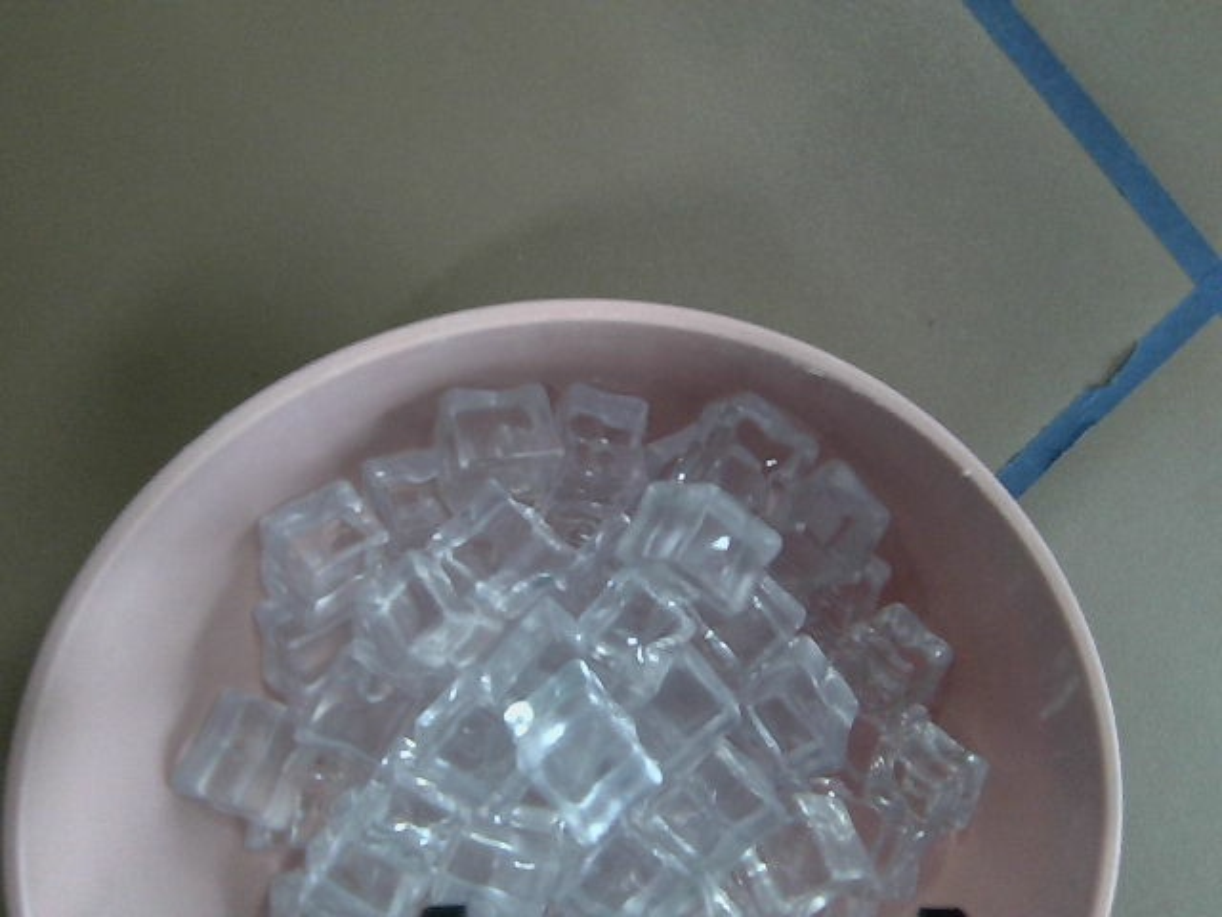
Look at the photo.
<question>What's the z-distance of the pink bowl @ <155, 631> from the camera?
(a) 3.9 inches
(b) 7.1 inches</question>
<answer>b</answer>
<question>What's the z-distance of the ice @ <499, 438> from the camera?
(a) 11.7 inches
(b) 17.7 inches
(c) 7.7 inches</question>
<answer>c</answer>
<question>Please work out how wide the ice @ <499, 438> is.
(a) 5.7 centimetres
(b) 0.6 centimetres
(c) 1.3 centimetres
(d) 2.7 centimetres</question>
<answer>d</answer>
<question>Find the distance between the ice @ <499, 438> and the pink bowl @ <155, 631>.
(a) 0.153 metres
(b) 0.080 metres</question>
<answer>b</answer>
